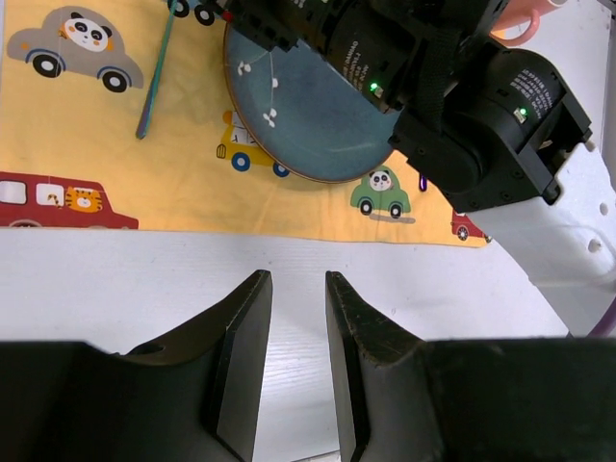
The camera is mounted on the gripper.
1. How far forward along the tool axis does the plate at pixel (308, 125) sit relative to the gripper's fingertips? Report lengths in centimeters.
24.7 cm
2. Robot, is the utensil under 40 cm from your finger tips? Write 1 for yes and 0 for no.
1
